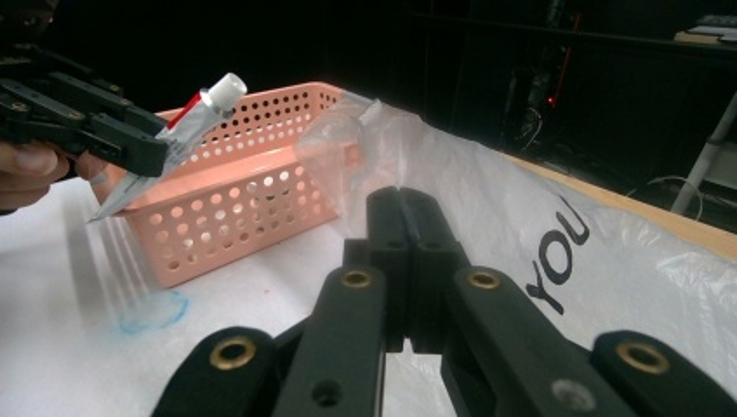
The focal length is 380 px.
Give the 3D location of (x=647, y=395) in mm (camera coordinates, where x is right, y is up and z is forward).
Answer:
(36, -24, 49)

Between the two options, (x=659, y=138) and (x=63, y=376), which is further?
(x=659, y=138)

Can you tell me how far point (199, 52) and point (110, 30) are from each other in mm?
211

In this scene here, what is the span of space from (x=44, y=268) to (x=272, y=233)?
0.20 meters

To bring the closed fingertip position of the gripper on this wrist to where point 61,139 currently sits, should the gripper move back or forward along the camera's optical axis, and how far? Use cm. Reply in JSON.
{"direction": "forward", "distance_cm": 8.6}

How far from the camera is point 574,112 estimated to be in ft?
5.63

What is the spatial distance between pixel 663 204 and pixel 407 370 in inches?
63.04

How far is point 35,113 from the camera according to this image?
7.68 inches

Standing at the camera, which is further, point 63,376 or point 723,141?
point 723,141

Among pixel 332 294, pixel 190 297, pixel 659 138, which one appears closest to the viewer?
pixel 332 294

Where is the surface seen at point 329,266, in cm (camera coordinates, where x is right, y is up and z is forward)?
(-3.2, -4.9, 32.6)

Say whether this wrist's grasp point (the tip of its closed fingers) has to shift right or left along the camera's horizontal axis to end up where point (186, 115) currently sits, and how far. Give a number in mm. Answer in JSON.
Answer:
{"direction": "left", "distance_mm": 107}

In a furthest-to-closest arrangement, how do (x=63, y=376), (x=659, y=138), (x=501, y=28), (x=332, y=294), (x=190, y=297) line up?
(x=659, y=138), (x=501, y=28), (x=190, y=297), (x=63, y=376), (x=332, y=294)

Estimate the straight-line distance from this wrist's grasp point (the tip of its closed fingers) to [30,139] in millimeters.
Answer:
206

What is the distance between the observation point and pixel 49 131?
0.20 metres

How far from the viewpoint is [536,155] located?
182.7 centimetres

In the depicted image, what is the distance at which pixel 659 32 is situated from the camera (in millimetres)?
1466

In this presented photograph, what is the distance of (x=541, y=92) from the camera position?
178.4 centimetres

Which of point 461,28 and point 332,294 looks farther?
point 461,28

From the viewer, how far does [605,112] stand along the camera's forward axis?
1570 millimetres

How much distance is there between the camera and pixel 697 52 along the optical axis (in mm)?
794

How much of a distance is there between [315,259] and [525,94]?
1.73 metres

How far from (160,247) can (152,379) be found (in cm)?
9.2

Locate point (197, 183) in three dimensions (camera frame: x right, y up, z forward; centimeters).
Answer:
(-20.3, 3.2, 45.1)

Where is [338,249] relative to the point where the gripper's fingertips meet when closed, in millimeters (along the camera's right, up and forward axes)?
(-35, -28, 233)

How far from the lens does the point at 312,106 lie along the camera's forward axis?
53.4 cm

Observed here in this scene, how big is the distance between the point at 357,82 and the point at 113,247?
47.98 inches
